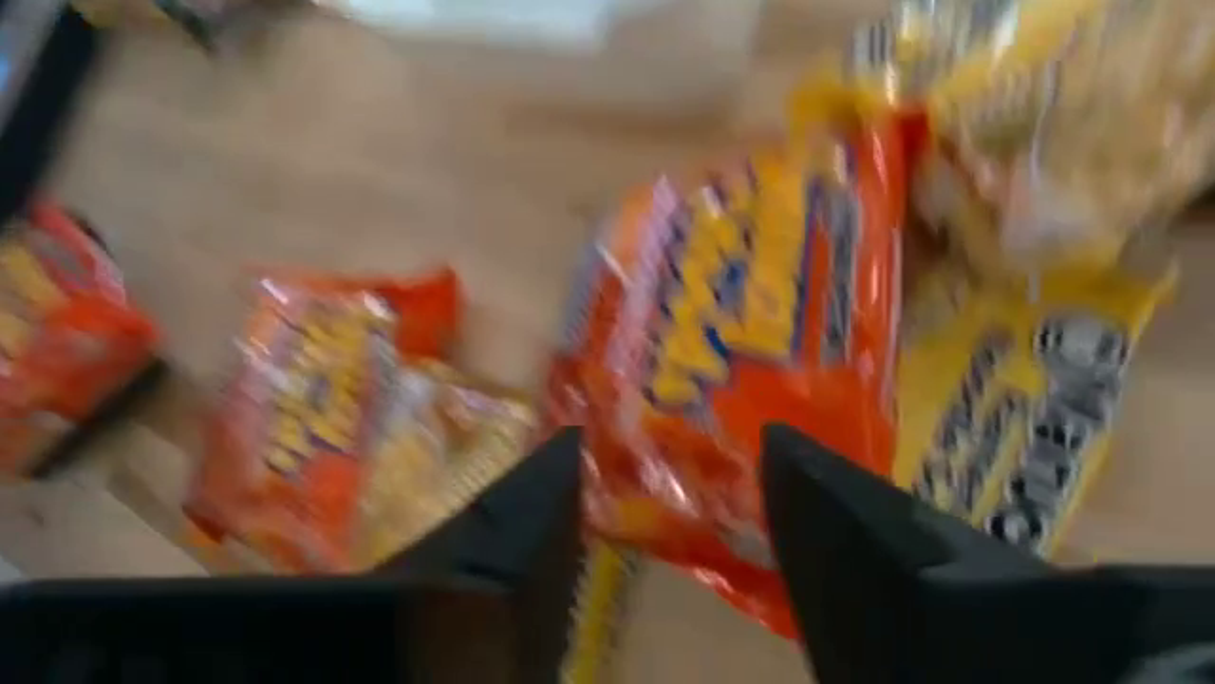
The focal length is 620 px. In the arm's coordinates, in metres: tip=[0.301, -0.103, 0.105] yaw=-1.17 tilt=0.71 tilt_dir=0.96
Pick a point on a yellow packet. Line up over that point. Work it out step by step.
Yellow packet: pixel (1035, 409)
Going straight down, the gripper lands at: (739, 458)
Offset right in the picture ≈ 0.073 m
Offset up in the picture ≈ 0.016 m
Picture right, in the arm's axes = (cos(yaw), sin(yaw)) = (cos(-1.17), sin(-1.17)) = (0.390, -0.921)
Picture up, in the arm's axes = (-sin(yaw), cos(yaw)) = (0.921, 0.390)
Move = offset right × picture right + offset up × picture up = 0.073 × (0.390, -0.921) + 0.016 × (0.921, 0.390) = (0.043, -0.061) m
Target = tip + move = (0.301, -0.103) + (0.043, -0.061) = (0.344, -0.164) m
Distance to move = √(0.043² + (-0.061)²) = 0.075 m
Lined up already (within 0.02 m)? 0.075 ≥ 0.02, so no
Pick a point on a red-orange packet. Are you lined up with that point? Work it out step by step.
Red-orange packet: pixel (760, 342)
Going straight down, the gripper lands at: (739, 458)
Offset right in the picture ≈ 0.005 m
Offset up in the picture ≈ 0.028 m
Picture right, in the arm's axes = (cos(yaw), sin(yaw)) = (cos(-1.17), sin(-1.17)) = (0.390, -0.921)
Picture up, in the arm's axes = (-sin(yaw), cos(yaw)) = (0.921, 0.390)
Move = offset right × picture right + offset up × picture up = 0.005 × (0.390, -0.921) + 0.028 × (0.921, 0.390) = (0.028, 0.006) m
Target = tip + move = (0.301, -0.103) + (0.028, 0.006) = (0.329, -0.097) m
Distance to move = √(0.028² + 0.006²) = 0.029 m
Lined up (within 0.02 m)? 0.029 ≥ 0.02, so no
